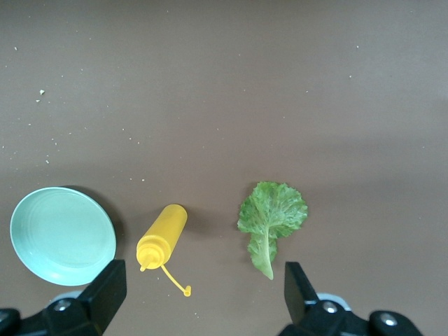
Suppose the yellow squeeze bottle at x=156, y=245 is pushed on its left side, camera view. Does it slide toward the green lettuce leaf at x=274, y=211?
yes
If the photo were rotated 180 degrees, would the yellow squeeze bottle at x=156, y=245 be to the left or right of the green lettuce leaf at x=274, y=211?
right
